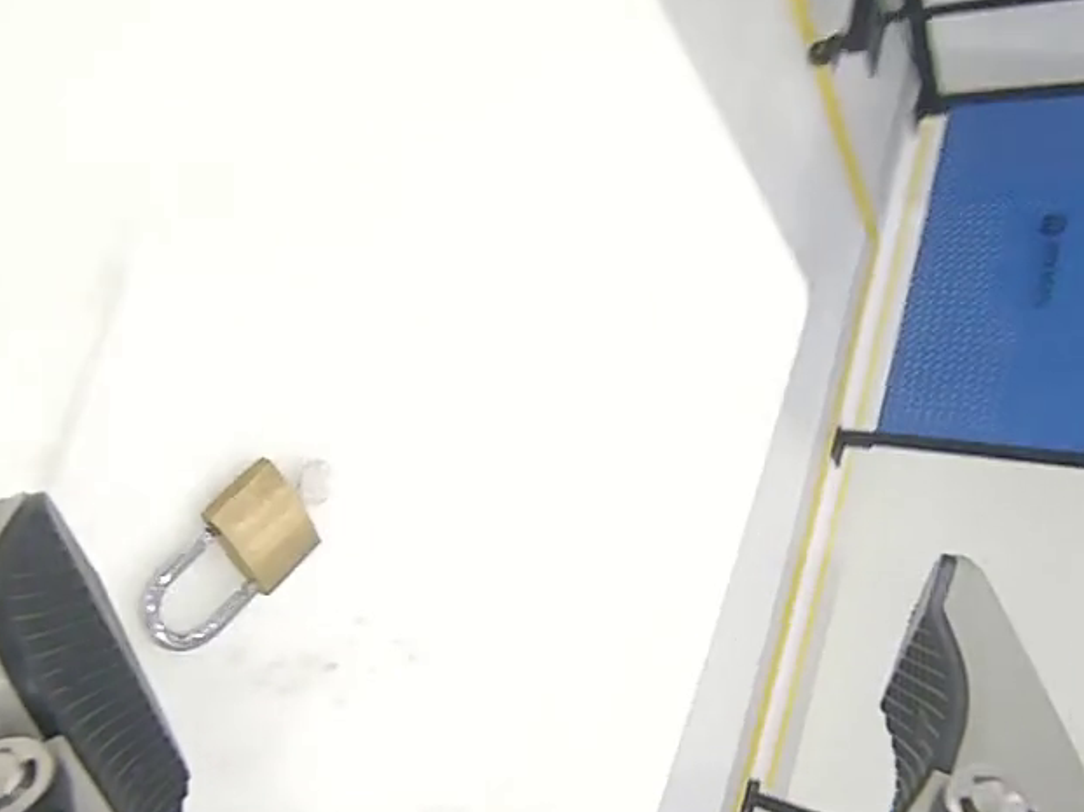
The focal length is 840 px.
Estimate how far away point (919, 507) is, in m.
3.422
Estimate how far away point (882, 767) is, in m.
3.230
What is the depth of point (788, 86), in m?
2.470
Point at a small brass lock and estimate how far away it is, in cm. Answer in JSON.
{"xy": [262, 522], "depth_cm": 32.5}
